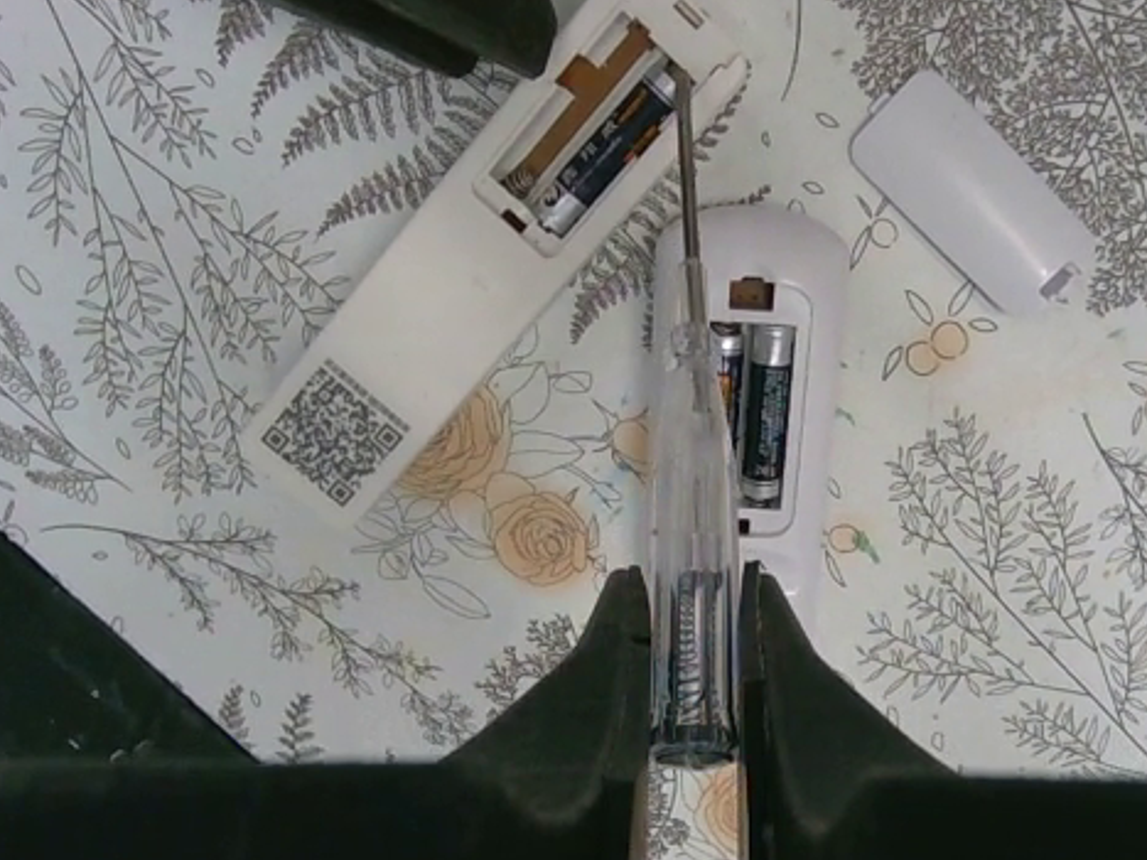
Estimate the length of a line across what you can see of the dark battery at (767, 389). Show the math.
Real span: about 4.3 cm
Endpoints: (759, 504), (772, 325)
Span in the image = sqrt((772 - 759)^2 + (504 - 325)^2) = 179 px
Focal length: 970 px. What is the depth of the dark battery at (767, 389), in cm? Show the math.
Depth = focal length * real span / span in the image = 970 * 4.3 / 179 = 23.3 cm
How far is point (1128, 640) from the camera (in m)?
0.266
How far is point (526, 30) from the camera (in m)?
0.184
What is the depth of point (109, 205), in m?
0.235
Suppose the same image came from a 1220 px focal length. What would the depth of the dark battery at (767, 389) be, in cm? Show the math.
Depth = focal length * real span / span in the image = 1220 * 4.3 / 179 = 29.3 cm
